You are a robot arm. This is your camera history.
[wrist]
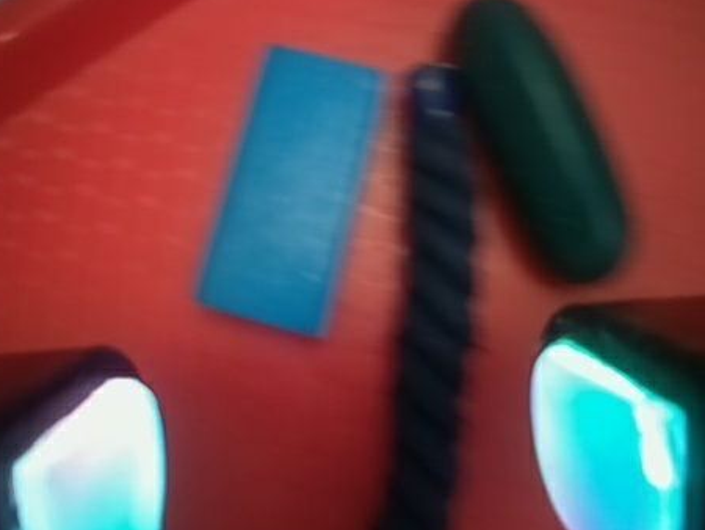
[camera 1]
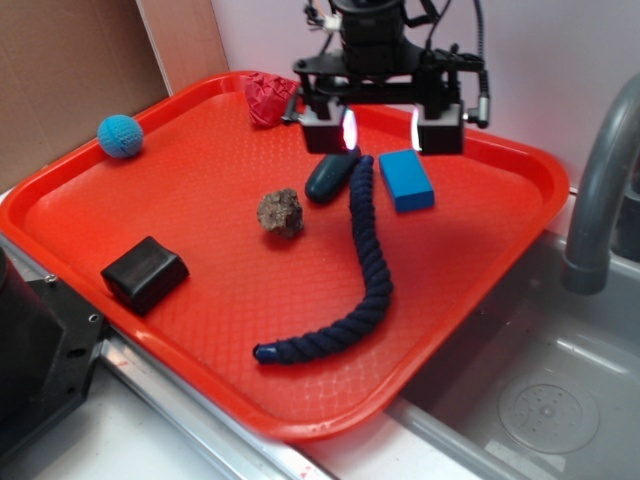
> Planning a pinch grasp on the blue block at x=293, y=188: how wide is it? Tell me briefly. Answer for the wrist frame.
Roughly 1.1 inches.
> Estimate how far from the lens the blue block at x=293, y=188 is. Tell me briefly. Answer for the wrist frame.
The depth is 4.5 inches.
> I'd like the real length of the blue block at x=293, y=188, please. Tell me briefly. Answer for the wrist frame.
It's about 2.4 inches long.
